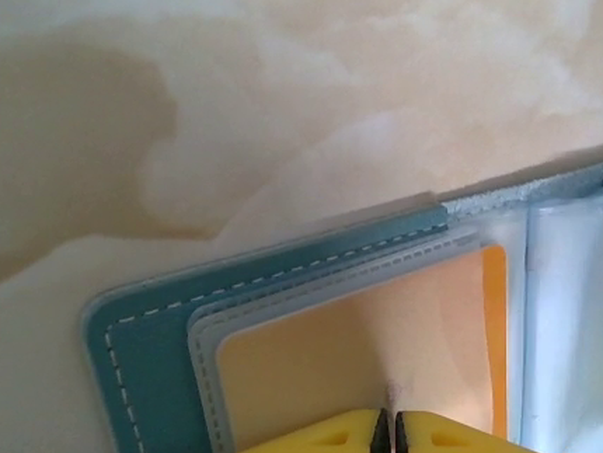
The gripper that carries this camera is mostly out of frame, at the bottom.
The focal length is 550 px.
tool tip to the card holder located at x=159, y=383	1.5 inches
